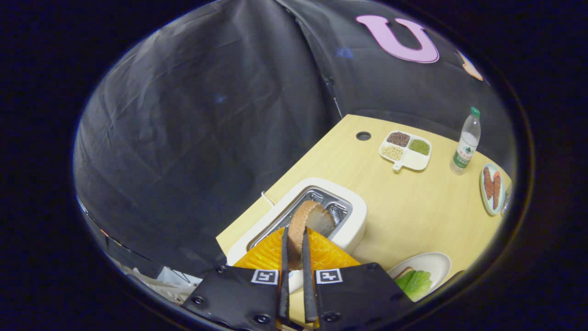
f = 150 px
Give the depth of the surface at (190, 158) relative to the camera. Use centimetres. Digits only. 51.6
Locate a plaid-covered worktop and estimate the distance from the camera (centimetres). not visible
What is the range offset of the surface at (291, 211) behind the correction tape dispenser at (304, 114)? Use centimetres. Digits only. no correction tape dispenser in view
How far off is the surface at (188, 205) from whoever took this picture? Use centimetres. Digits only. 58.0
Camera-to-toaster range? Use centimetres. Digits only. 14.8
